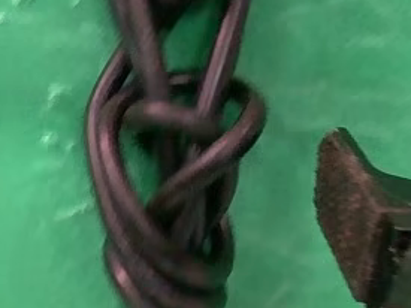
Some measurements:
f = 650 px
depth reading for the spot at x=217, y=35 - 152 mm.
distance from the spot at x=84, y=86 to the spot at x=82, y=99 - 3 mm.
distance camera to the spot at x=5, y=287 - 174 mm.
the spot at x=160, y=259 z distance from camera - 153 mm.
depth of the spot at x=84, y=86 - 163 mm.
